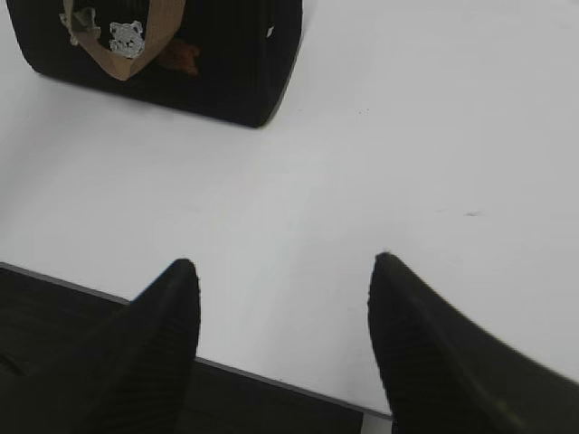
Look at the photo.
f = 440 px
The camera sees the tan handle at a depth of 35.3 centimetres.
To point right at the tan handle, I need to shift 9.0 centimetres left and 6.2 centimetres up.
